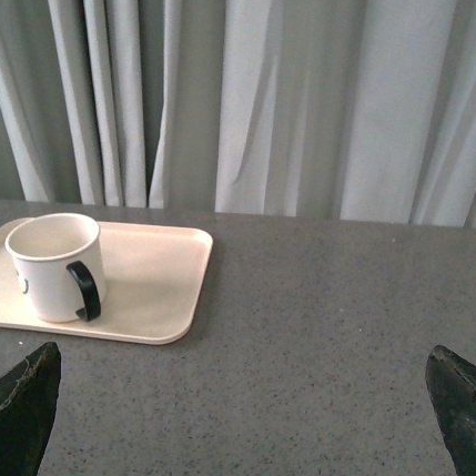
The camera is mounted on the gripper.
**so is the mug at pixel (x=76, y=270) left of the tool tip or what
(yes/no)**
yes

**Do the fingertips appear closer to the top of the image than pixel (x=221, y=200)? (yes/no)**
no

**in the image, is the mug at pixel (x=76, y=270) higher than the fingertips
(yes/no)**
yes

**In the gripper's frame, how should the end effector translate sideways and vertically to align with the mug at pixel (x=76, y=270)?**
137 millimeters to the left; 155 millimeters down

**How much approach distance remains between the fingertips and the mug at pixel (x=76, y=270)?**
289 millimeters

